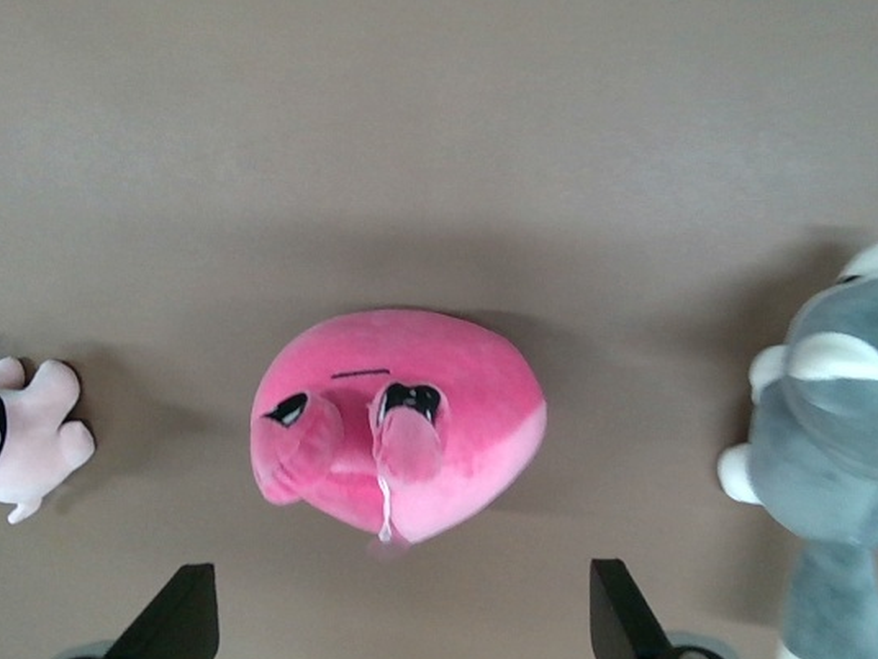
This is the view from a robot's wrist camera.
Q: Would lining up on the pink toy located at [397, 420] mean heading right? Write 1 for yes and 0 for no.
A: 0
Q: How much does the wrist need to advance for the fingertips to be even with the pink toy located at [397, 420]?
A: About 13.5cm
